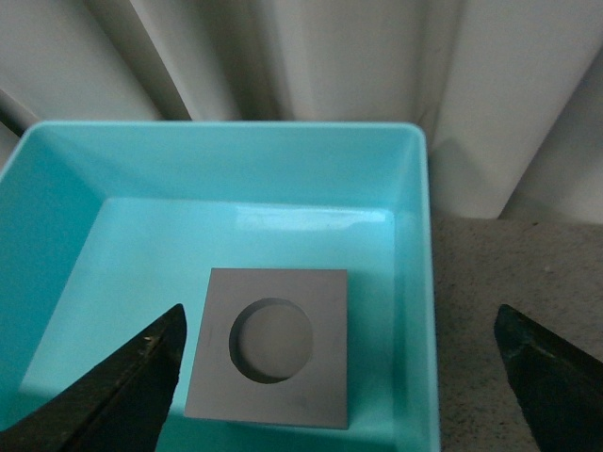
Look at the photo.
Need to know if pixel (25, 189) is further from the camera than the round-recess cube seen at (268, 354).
yep

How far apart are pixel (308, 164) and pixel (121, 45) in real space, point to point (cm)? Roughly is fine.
16 cm

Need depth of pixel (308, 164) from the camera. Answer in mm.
307 mm

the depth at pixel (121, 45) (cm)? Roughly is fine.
26 cm

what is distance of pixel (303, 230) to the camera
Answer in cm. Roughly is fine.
35 cm

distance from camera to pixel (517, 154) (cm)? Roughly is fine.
26 cm

